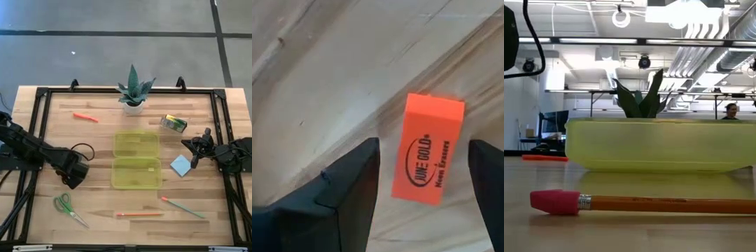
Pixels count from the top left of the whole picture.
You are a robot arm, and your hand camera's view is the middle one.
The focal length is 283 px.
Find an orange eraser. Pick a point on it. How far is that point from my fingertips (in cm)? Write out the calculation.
Where the fingertips would meet: pixel (431, 153), depth ≈ 11.0 cm
Orange eraser: pixel (431, 123), depth ≈ 10.2 cm
Ahead = object depth - fingertip depth = 10.2 - 11.0 = -0.8 cm
Right of the fingertips ≈ -0.1 cm
Down from the fingertips ≈ -1.2 cm
Straight-line distance = sqrt(ahead^2 + right^2 + down^2) = sqrt((-0.8)^2 + (-0.1)^2 + (-1.2)^2) = 1.4 cm
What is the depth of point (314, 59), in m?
0.108
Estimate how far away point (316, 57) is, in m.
0.107
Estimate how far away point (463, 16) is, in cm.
8.9
